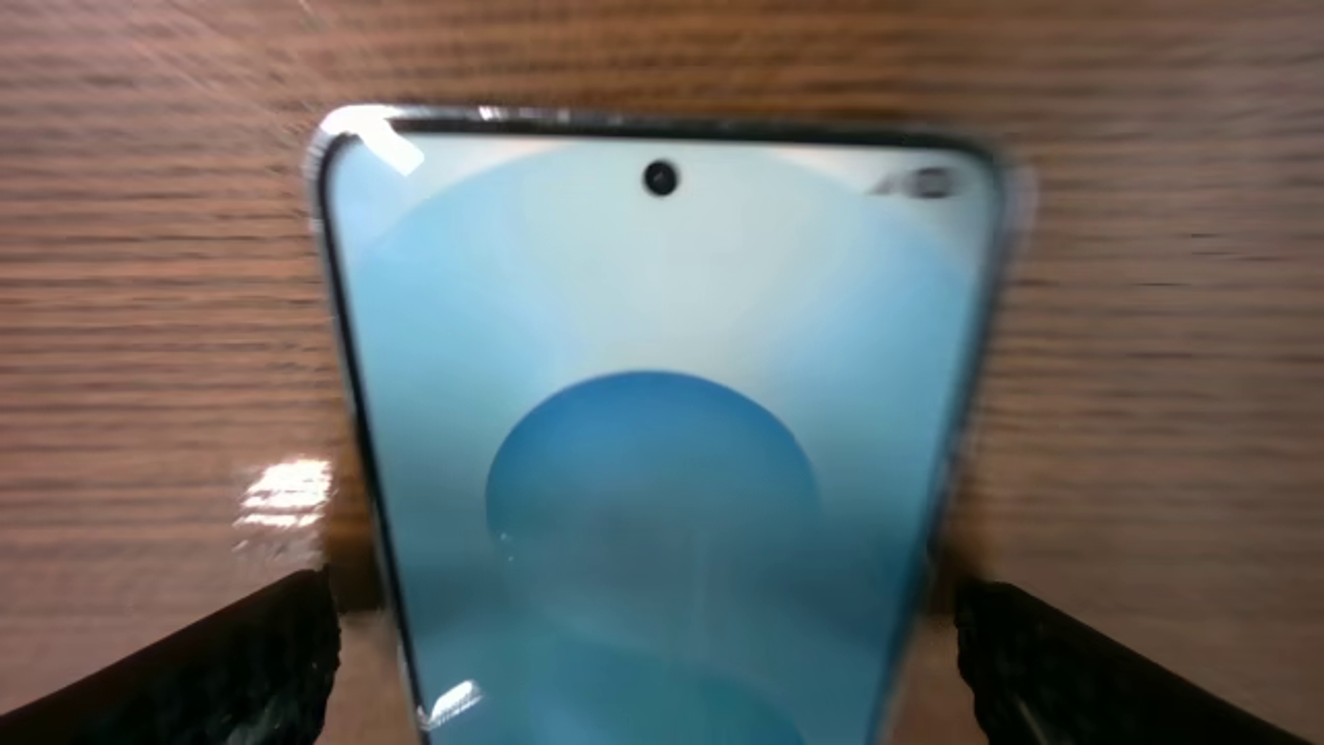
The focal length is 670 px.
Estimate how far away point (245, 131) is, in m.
0.072
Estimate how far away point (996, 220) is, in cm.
7.0
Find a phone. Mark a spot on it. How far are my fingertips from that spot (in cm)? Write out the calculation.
Where the fingertips would meet: pixel (656, 612), depth ≈ 9.5 cm
Phone: pixel (665, 307), depth ≈ 7.3 cm
Ahead = object depth − fingertip depth = 7.3 − 9.5 = -2.2 cm
Right of the fingertips ≈ 0.1 cm
Down from the fingertips ≈ -4.1 cm
Straight-line distance = √(ahead² + right² + down²) = √((-2.2)² + 0.1² + (-4.1)²) = 4.7 cm
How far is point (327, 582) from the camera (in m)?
0.095
